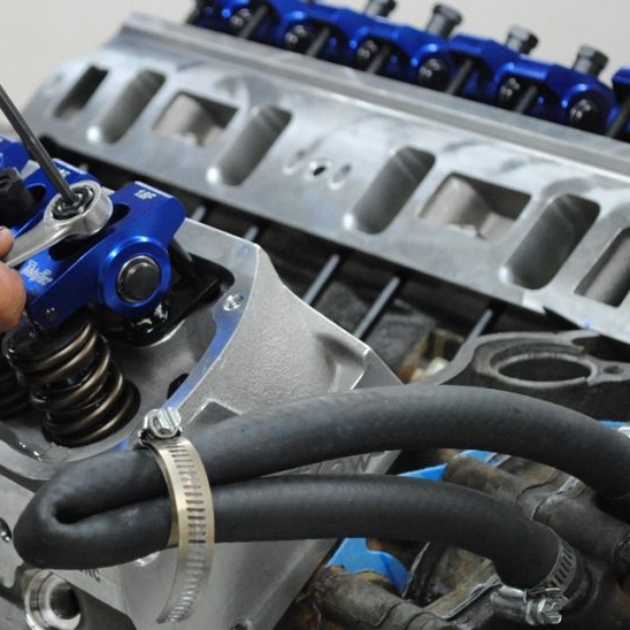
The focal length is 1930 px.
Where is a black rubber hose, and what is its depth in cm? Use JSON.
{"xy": [358, 438], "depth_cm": 59.5}
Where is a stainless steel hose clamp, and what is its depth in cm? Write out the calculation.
Position in the image: (182, 508)
Endpoints: (170, 409), (191, 612)
Size in the image = sqrt((191 - 170)**2 + (612 - 409)**2) = 204 px
True size ~ 6.1 cm
Distance from the camera = focal length * true size / size in the image = 1930 * 6.1 / 204 = 57.7 cm
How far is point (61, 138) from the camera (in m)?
0.937
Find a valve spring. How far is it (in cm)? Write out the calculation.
Position in the image: (73, 381)
Endpoints: (25, 327), (115, 431)
Size in the image = sqrt((115 - 25)**2 + (431 - 327)**2) = 138 px
True size ~ 4.9 cm
Distance from the camera = focal length * true size / size in the image = 1930 * 4.9 / 138 = 68.5 cm
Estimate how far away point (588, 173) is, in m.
0.791
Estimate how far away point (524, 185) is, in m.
0.802
